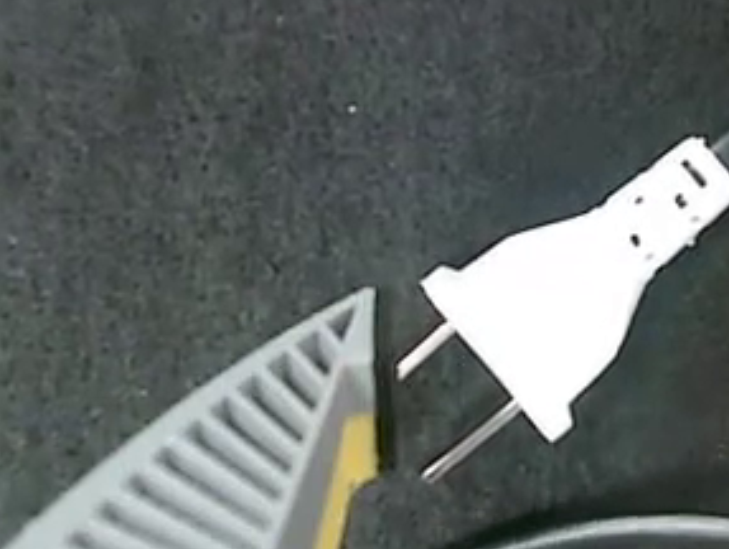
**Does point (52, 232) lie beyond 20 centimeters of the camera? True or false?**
False

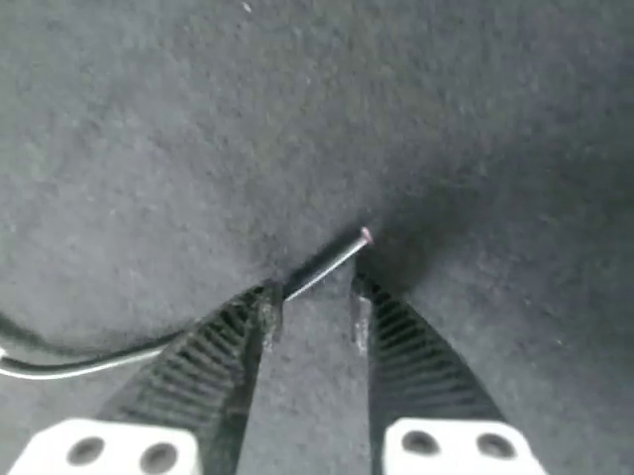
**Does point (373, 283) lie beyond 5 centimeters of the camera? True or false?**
True

